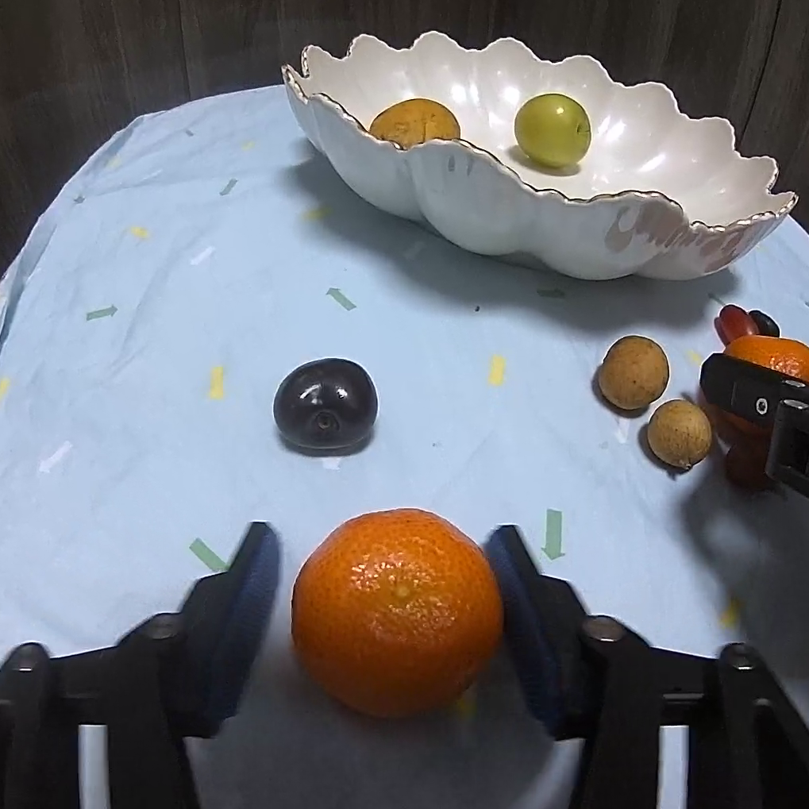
Would a line sliding down from the top of the photo reach the dark plum before the orange seen at x=397, y=610?
Answer: Yes.
A helper must lay a rope straight from the camera to one object. Which requires the longest rope, the orange seen at x=397, y=610 or the dark plum?
Answer: The dark plum.
